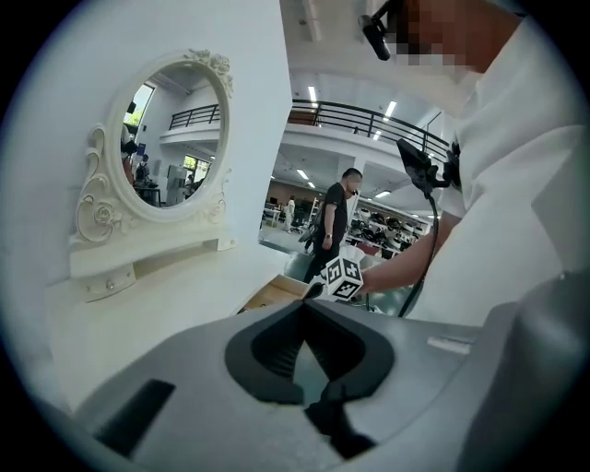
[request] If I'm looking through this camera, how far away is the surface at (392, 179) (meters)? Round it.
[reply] 3.2
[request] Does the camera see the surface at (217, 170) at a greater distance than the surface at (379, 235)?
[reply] no
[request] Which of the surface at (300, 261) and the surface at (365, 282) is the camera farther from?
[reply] surface at (300, 261)
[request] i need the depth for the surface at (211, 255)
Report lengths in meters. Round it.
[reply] 0.6
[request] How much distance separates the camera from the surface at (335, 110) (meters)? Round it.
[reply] 2.9
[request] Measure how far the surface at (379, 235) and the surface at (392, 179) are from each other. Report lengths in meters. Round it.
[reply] 1.7
